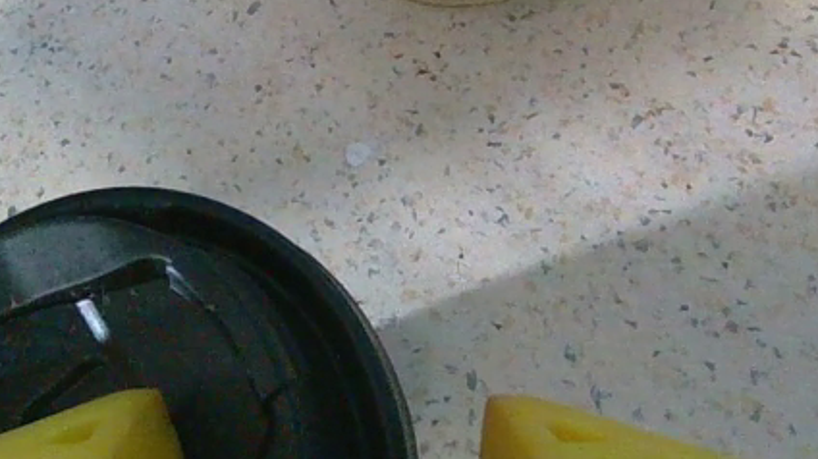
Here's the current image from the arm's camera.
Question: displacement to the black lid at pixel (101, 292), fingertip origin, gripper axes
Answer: left by 3.0 centimeters, up by 1.0 centimeters, forward by 1.5 centimeters

